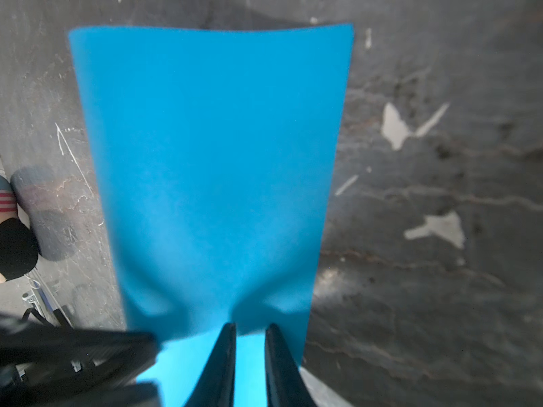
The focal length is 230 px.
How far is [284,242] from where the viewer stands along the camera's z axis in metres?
0.078

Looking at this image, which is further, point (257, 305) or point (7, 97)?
point (7, 97)

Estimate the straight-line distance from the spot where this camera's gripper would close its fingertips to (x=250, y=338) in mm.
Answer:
3

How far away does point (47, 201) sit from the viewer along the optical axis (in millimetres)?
250

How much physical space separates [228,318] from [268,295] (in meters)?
0.024

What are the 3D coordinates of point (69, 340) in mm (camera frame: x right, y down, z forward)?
(-75, 48, 78)

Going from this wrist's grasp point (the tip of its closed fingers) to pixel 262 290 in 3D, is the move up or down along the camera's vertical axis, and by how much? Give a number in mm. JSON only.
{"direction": "up", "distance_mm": 19}

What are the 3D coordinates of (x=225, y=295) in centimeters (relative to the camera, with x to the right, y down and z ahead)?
(-1.9, 3.6, 9.3)

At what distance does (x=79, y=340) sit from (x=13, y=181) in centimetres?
46.5

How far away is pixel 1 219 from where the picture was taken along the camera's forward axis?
332 millimetres

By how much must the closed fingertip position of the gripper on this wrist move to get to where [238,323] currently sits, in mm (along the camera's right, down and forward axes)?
(-5, -3, 1)

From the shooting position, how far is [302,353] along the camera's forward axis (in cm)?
9.0

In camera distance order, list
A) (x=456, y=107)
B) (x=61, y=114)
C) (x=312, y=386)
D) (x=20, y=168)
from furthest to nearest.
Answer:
(x=20, y=168) → (x=61, y=114) → (x=312, y=386) → (x=456, y=107)

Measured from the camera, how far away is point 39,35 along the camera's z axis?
5.85 inches

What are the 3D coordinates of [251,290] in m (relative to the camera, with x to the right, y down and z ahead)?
(-0.008, 0.032, 0.089)

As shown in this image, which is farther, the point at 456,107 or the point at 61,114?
the point at 61,114

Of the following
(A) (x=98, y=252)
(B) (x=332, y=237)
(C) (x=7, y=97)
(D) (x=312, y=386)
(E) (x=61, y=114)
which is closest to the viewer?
(B) (x=332, y=237)

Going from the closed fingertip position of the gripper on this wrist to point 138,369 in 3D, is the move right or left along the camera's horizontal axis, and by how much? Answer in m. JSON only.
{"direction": "left", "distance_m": 0.048}

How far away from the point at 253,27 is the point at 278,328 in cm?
9.6

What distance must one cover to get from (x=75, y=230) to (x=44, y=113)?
0.104 metres

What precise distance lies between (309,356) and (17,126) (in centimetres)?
37.6

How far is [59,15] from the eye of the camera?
0.126m

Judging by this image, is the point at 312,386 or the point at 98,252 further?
the point at 98,252

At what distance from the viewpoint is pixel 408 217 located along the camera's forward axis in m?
0.059

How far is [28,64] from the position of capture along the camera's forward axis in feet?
0.573

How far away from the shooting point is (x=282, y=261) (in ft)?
0.263

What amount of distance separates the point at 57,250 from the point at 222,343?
1.131 feet
